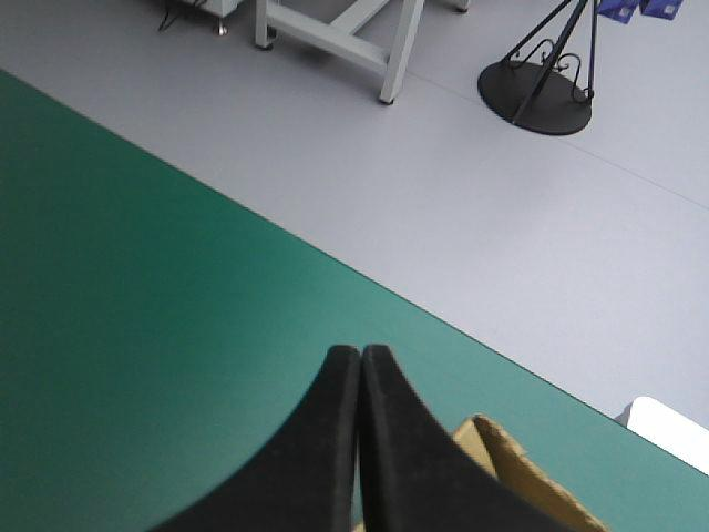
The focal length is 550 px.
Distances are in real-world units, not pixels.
- the spot at (589, 497)–the spot at (256, 30) distance: 2.22m
- the spot at (589, 497) z-depth: 0.51m
- the spot at (572, 369) compared to the spot at (635, 165), nearer: The spot at (572, 369)
- depth order the spot at (256, 30) vs the spot at (389, 159) - farther: The spot at (256, 30)
- point-to-point distance the spot at (502, 104)–the spot at (635, 165): 0.58m
- depth to the spot at (88, 78): 2.03m
- distance camera to the spot at (502, 104): 2.30m
